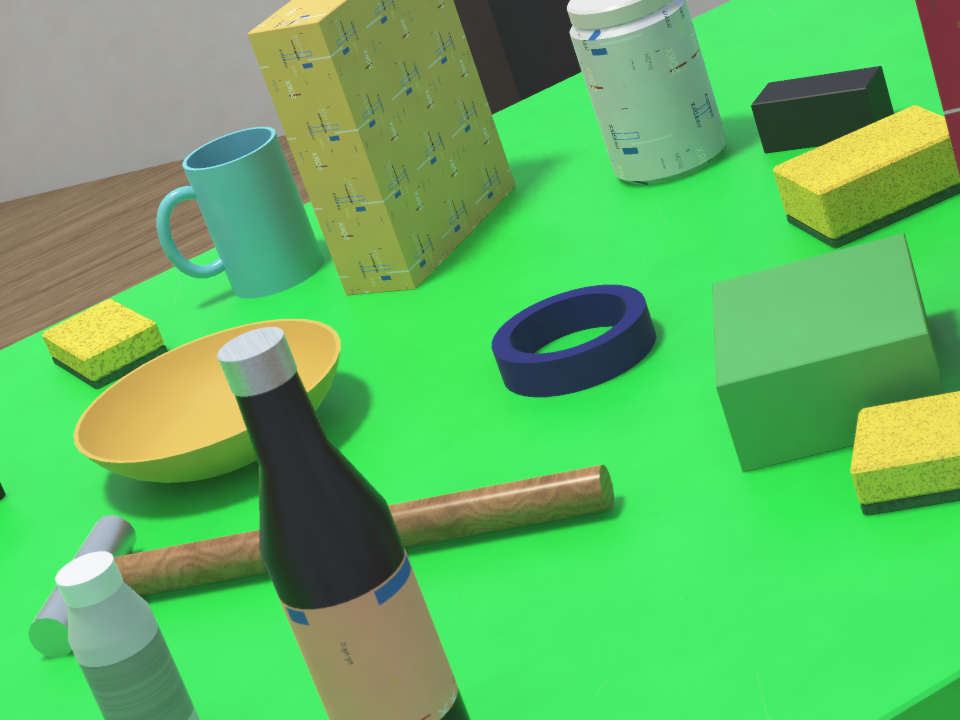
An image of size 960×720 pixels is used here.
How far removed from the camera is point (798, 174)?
147.6 cm

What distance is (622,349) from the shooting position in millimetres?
1389

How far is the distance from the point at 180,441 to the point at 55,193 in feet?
10.99

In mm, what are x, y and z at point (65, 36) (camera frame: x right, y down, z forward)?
(-828, -646, 4611)

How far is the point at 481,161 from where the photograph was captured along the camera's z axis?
1.71 metres

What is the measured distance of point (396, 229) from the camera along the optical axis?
1606mm

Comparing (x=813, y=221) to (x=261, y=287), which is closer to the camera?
(x=813, y=221)

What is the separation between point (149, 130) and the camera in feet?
15.32

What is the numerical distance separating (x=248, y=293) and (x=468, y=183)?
0.18 meters

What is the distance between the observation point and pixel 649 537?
1.21 metres

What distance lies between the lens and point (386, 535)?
100.7cm

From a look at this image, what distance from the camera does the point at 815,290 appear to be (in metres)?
1.28

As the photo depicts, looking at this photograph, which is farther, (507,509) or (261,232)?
(261,232)

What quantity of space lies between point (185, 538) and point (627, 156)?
464 millimetres

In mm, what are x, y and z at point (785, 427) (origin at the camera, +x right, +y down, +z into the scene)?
(161, 36, 1220)

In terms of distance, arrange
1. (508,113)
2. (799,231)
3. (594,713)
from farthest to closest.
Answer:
(508,113) > (799,231) > (594,713)

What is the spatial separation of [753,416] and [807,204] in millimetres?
287

